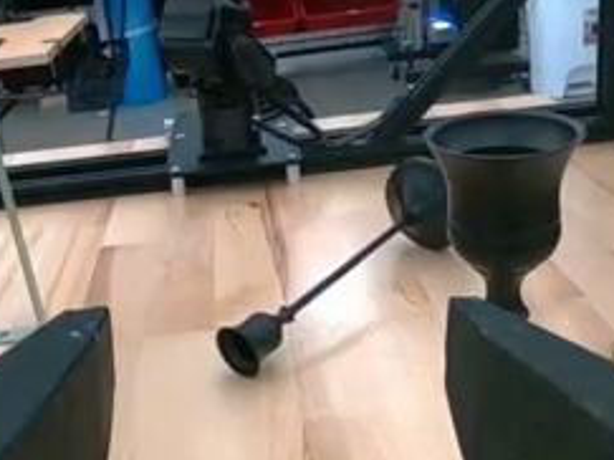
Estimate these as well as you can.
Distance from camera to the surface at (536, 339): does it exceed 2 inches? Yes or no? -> Yes.
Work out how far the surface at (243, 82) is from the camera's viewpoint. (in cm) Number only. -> 72.9
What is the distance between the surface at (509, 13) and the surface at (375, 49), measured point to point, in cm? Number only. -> 373.8
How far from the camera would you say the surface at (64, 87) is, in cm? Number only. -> 318.2
